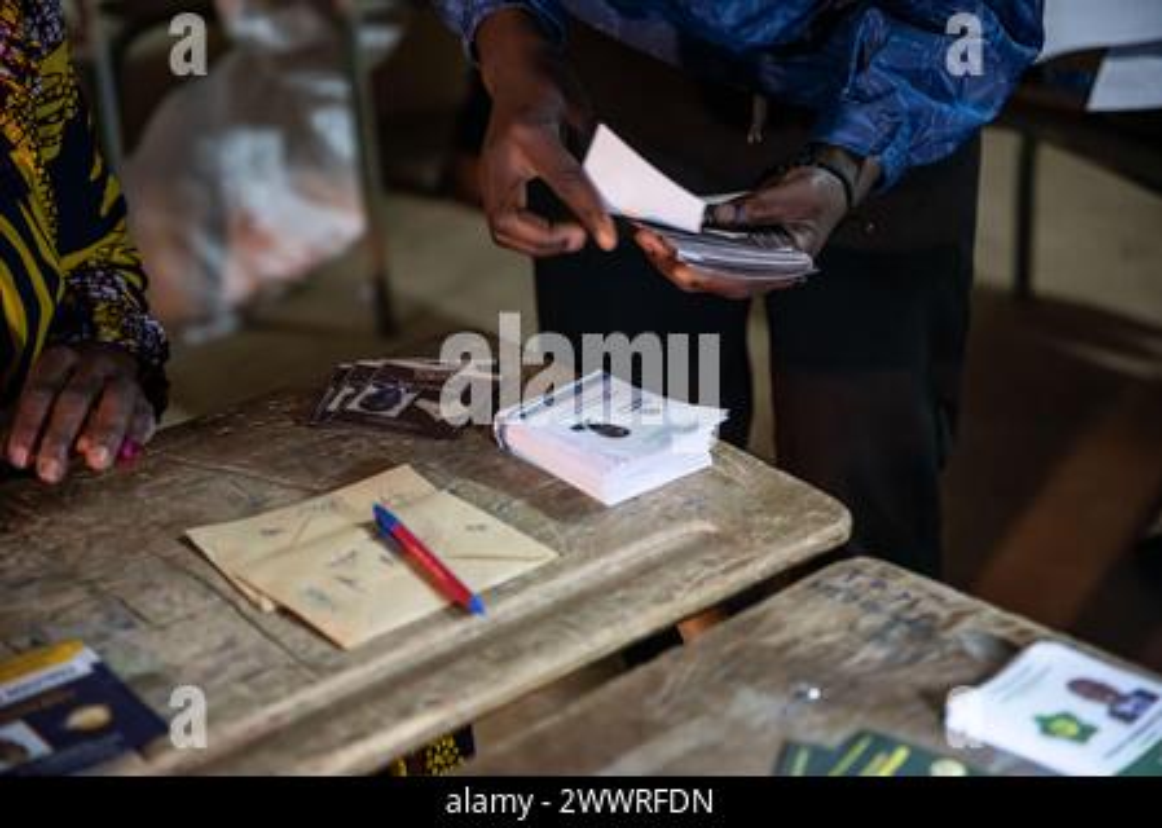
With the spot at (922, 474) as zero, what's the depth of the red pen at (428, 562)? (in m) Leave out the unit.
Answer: -0.60
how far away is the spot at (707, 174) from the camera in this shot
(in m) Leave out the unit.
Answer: 2.34
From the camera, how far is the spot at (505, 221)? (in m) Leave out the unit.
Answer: 2.12
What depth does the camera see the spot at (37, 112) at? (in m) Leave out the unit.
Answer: 2.18
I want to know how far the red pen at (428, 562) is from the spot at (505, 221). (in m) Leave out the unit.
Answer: 0.42
